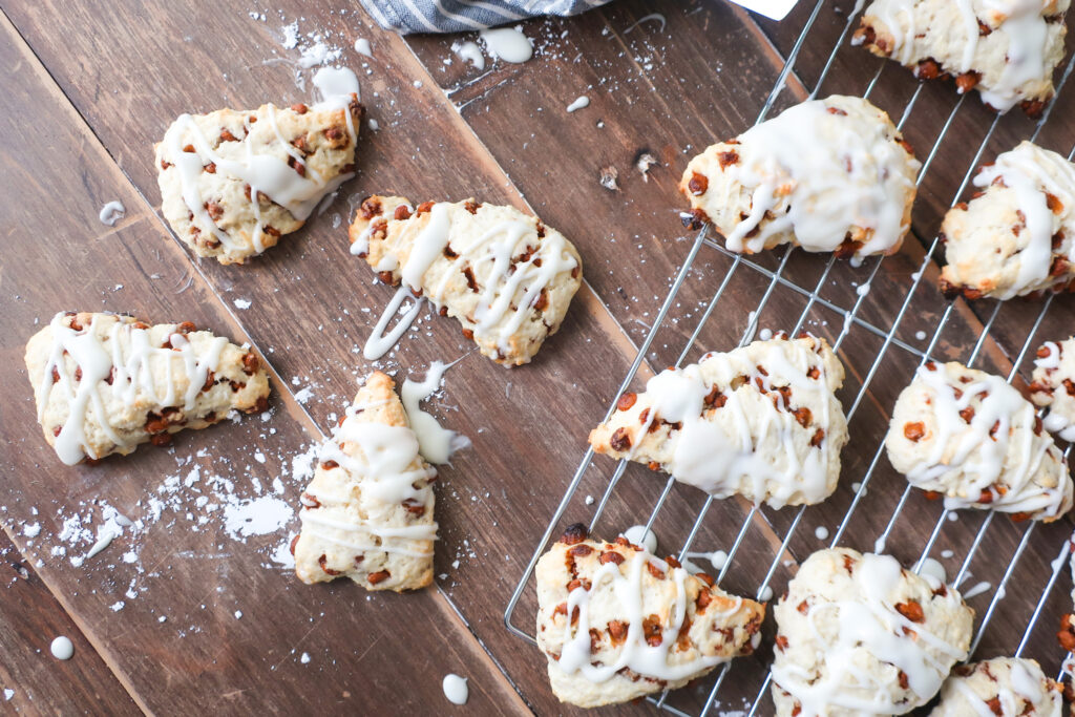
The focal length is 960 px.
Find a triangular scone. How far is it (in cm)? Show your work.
Location: (740, 421)
Opposite edges: (591, 433), (843, 415)
Span in the image = √((843 − 591)² + (433 − 415)²) = 253 px
Actual span ≈ 9.1 cm
Distance from the camera = focal length × actual span ÷ span in the image = 960 × 9.1 ÷ 253 = 34.5 cm
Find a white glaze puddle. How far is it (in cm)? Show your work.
Location: (426, 422)
Opposite edges: (429, 364), (442, 463)
Span in the image = √((442 − 429)² + (463 − 364)²) = 100 px
Actual span ≈ 3.9 cm
Distance from the camera = focal length × actual span ÷ span in the image = 960 × 3.9 ÷ 100 = 37.4 cm
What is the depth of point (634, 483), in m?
0.371
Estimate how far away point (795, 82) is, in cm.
37.3
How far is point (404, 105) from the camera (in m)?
0.376
